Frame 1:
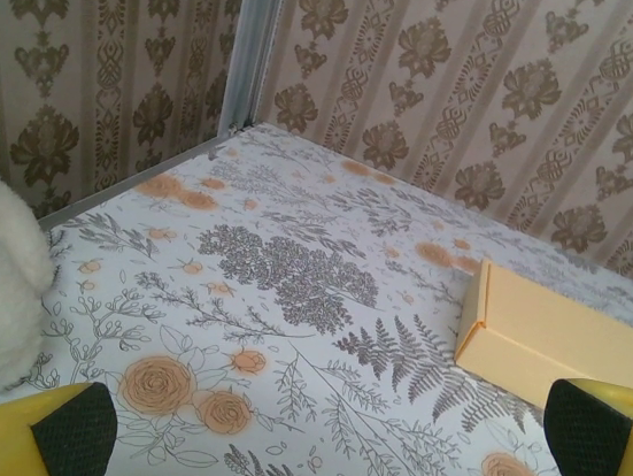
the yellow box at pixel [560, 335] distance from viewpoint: 13.0 inches.
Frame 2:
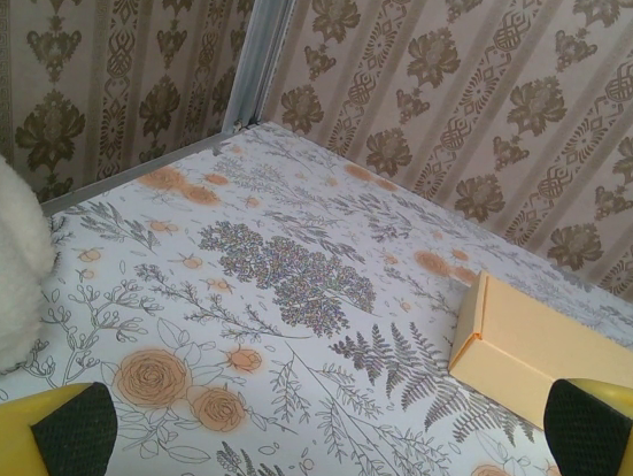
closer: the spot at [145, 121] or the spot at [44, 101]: The spot at [44, 101].
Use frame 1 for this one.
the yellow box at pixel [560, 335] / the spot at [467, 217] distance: 10.0 inches.
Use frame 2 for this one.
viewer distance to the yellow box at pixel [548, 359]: 12.7 inches.
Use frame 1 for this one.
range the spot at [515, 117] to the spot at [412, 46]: 6.2 inches.
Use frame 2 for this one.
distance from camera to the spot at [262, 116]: 26.7 inches.
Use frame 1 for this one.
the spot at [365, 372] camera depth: 11.9 inches.
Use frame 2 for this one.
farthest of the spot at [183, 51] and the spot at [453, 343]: The spot at [183, 51].
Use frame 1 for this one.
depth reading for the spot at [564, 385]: 3.4 inches.
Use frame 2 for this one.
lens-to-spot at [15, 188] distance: 9.7 inches.
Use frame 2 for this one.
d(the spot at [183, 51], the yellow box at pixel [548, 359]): 18.2 inches.
